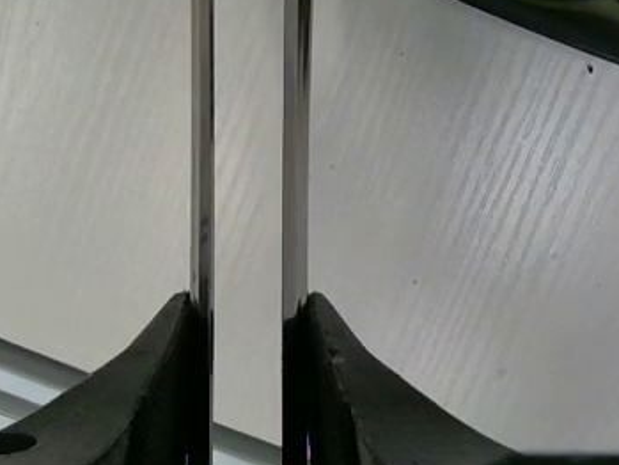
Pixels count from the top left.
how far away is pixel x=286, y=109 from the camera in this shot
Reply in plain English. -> The camera is separated from pixel x=286, y=109 by 221 mm.
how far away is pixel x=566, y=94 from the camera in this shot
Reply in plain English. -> The camera is separated from pixel x=566, y=94 by 218 mm.
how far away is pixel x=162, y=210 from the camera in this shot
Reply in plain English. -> The camera is separated from pixel x=162, y=210 by 235 mm.
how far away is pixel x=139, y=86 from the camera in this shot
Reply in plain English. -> The camera is separated from pixel x=139, y=86 by 224 mm.
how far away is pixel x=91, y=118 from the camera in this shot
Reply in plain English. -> The camera is separated from pixel x=91, y=118 by 228 mm.
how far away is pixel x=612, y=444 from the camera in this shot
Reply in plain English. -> The camera is separated from pixel x=612, y=444 by 250 mm.
